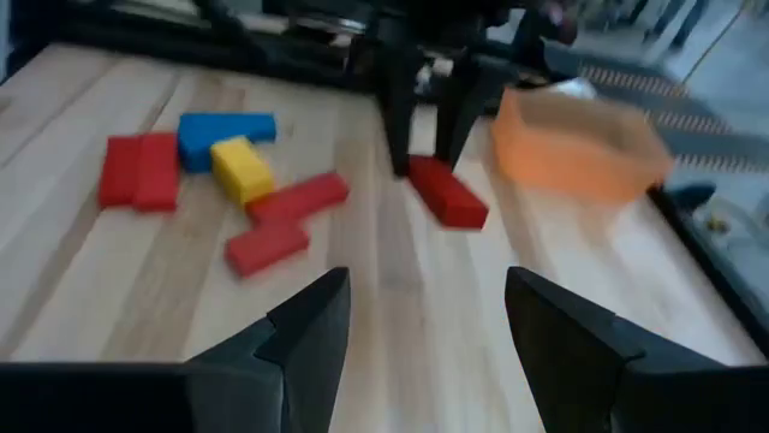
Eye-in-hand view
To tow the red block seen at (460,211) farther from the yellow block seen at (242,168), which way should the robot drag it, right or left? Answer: Right
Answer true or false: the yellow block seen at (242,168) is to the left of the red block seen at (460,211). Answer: True
